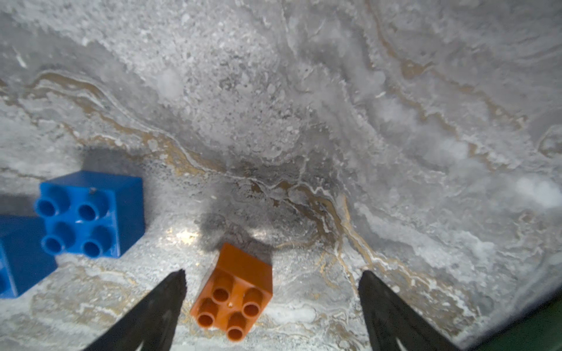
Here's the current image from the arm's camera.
**Told to pick the object farther right in the photo, which should the robot choose: the blue toy block seen at (90, 207) or the orange brick seen at (237, 293)?**
the orange brick

**Which object has less sideways clearance from the picture's right border, the blue toy block seen at (90, 207) or the orange brick seen at (237, 293)?**
the orange brick

